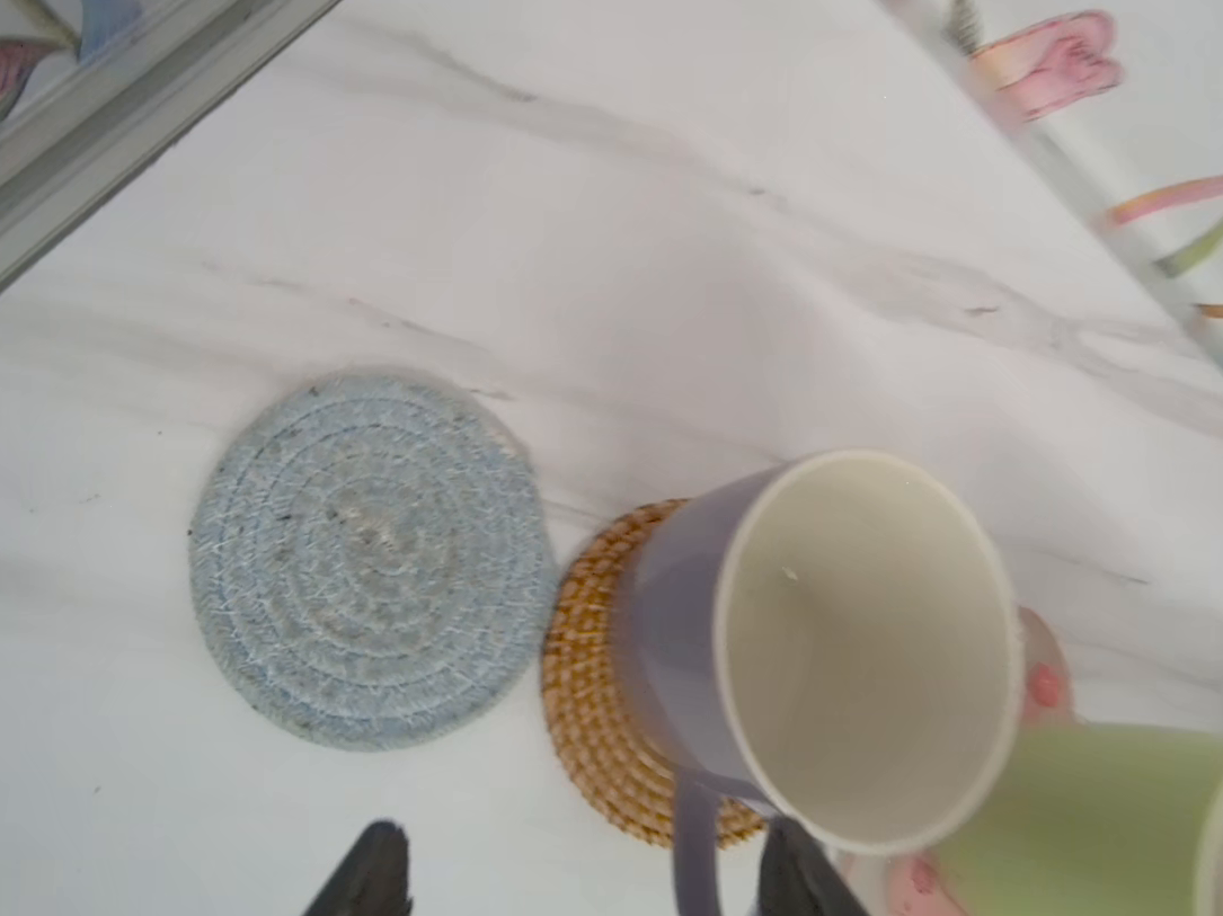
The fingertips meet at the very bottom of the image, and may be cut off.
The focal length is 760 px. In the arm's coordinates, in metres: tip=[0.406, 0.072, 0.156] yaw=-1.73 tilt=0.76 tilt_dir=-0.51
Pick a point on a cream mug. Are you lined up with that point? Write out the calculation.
Cream mug: at (863, 630)
Spot straight below the gripper: (427, 731)
Gap right in the picture ≈ 0.126 m
Gap up in the picture ≈ 0.027 m
Picture right, in the arm's axes = (cos(yaw), sin(yaw)) = (cos(-1.73), sin(-1.73)) = (-0.159, -0.987)
Picture up, in the arm's axes = (-sin(yaw), cos(yaw)) = (0.987, -0.159)
Move = gap right × picture right + gap up × picture up = 0.126 × (-0.159, -0.987) + 0.027 × (0.987, -0.159) = (0.007, -0.129) m
Goal = tip + move = (0.406, 0.072) + (0.007, -0.129) = (0.413, -0.057) m
Distance to move = √(0.007² + (-0.129)²) = 0.129 m
Lined up (within 0.02 m)? 0.129 ≥ 0.02, so no
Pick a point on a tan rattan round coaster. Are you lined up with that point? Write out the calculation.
Tan rattan round coaster: at (616, 766)
Spot straight below the gripper: (427, 731)
Gap right in the picture ≈ 0.060 m
Gap up in the picture ≈ -0.013 m
Picture right, in the arm's axes = (cos(yaw), sin(yaw)) = (cos(-1.73), sin(-1.73)) = (-0.159, -0.987)
Picture up, in the arm's axes = (-sin(yaw), cos(yaw)) = (0.987, -0.159)
Move = gap right × picture right + gap up × picture up = 0.060 × (-0.159, -0.987) + (-0.013) × (0.987, -0.159) = (-0.022, -0.057) m
Goal = tip + move = (0.406, 0.072) + (-0.022, -0.057) = (0.384, 0.015) m
Distance to move = √((-0.022)² + (-0.057)²) = 0.061 m
Lined up (within 0.02 m)? 0.061 ≥ 0.02, so no
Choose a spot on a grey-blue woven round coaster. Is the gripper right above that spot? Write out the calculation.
Grey-blue woven round coaster: at (368, 526)
Spot straight below the gripper: (427, 731)
Gap right in the picture ≈ -0.020 m
Gap up in the picture ≈ 0.057 m
Picture right, in the arm's axes = (cos(yaw), sin(yaw)) = (cos(-1.73), sin(-1.73)) = (-0.159, -0.987)
Picture up, in the arm's axes = (-sin(yaw), cos(yaw)) = (0.987, -0.159)
Move = gap right × picture right + gap up × picture up = -0.020 × (-0.159, -0.987) + 0.057 × (0.987, -0.159) = (0.059, 0.011) m
Goal = tip + move = (0.406, 0.072) + (0.059, 0.011) = (0.465, 0.083) m
Distance to move = √(0.059² + 0.011²) = 0.060 m
Lined up (within 0.02 m)? 0.060 ≥ 0.02, so no
